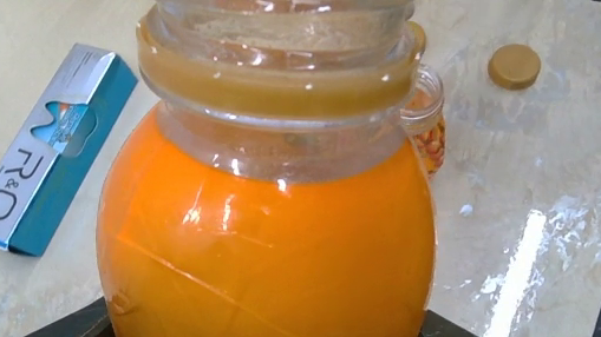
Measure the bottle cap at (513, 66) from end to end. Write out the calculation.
Real size ≈ 4.1 cm
Edges: (488, 66), (540, 66)
Size in the image = 540 − 488 = 52 px
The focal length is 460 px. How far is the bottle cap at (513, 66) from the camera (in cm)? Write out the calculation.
Depth = focal length × real size ÷ size in the image = 460 × 4.1 ÷ 52 = 36.3 cm
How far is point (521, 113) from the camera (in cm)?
37.9
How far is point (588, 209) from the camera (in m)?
0.345
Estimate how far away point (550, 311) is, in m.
0.323
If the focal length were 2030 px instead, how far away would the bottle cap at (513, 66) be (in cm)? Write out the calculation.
Depth = focal length × real size ÷ size in the image = 2030 × 4.1 ÷ 52 = 160.1 cm
